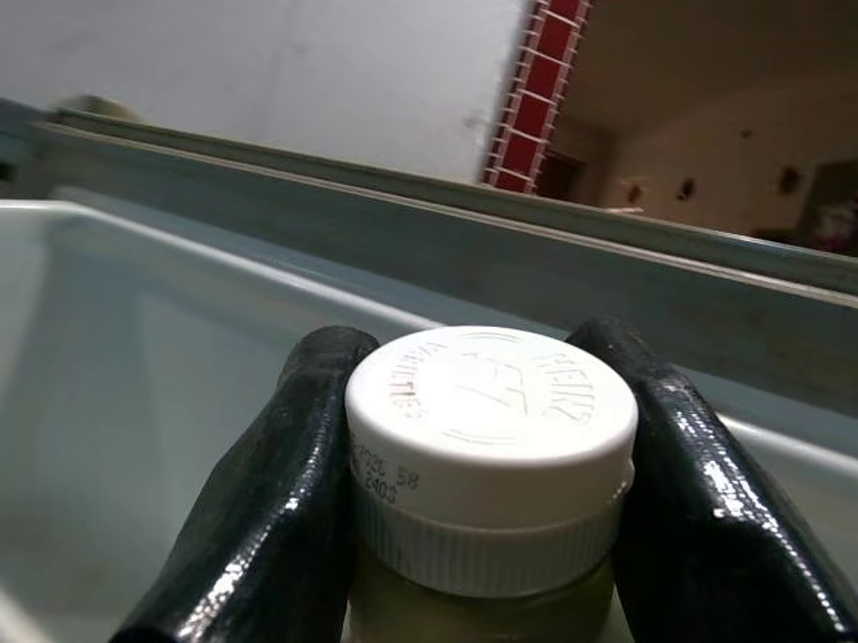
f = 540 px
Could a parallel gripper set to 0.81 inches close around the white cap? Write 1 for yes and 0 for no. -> 0
